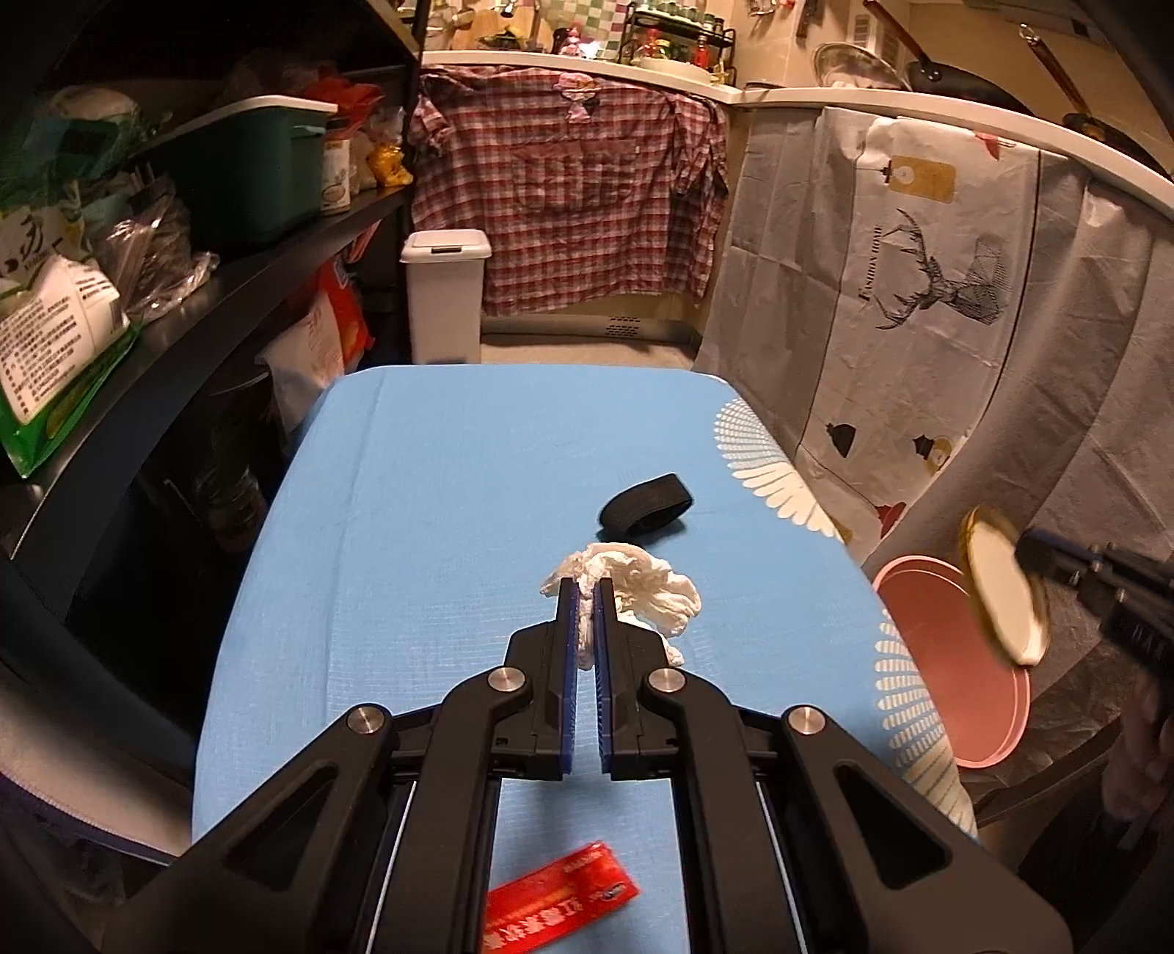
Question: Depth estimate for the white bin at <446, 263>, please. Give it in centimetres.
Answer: The depth is 83 centimetres.

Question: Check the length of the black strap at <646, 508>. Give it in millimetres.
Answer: close to 68 millimetres

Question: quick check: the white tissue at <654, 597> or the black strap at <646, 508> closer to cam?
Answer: The white tissue is closest.

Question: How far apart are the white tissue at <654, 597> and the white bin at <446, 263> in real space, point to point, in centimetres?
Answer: I get 91 centimetres.

